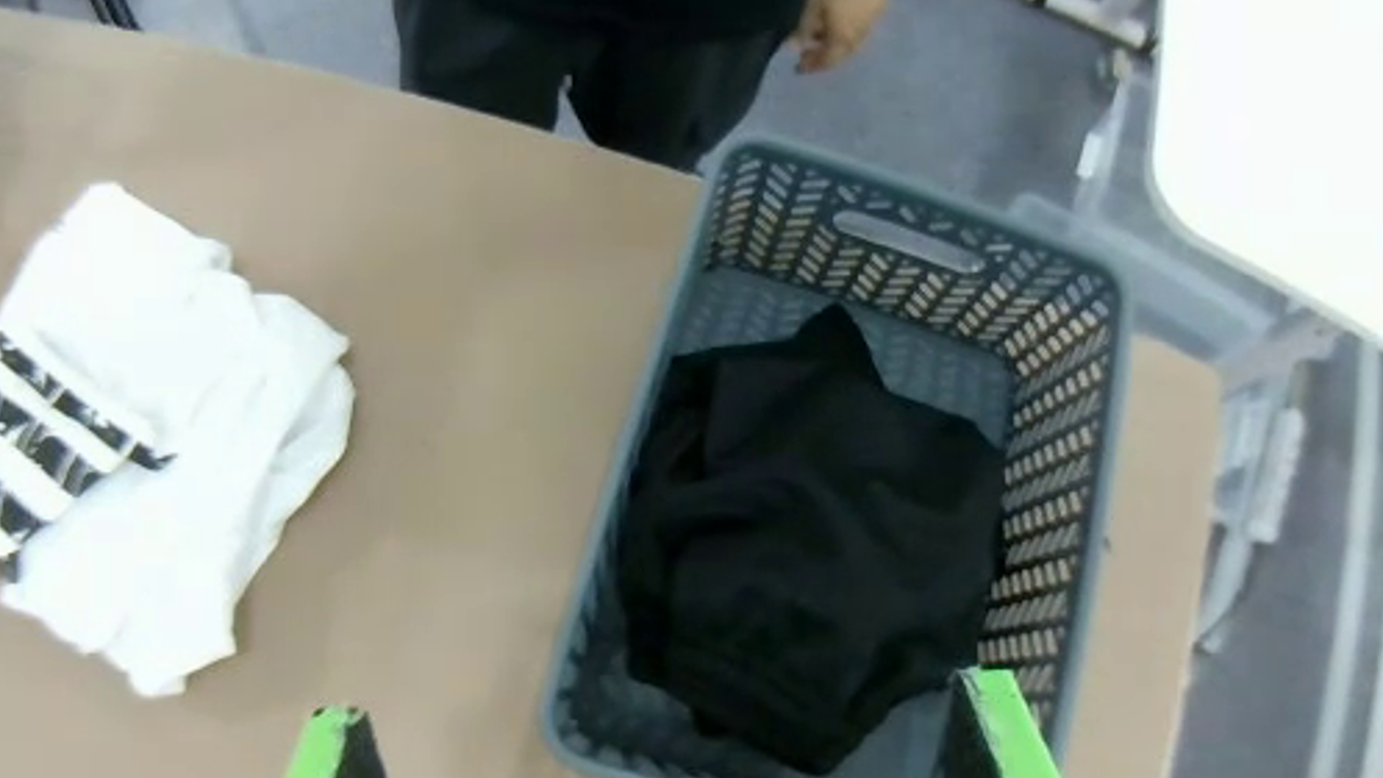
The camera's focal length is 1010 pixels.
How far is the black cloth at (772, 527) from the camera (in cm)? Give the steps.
True span ≈ 16.4 cm
Edges: (627, 492), (992, 580)
Span in pixels = √((992 - 627)² + (580 - 492)²) = 375 px
Depth = focal length · true span / span in pixels = 1010 · 16.4 / 375 = 44.2 cm
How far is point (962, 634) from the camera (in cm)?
44.1
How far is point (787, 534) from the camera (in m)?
0.411
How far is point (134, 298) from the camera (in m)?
0.479
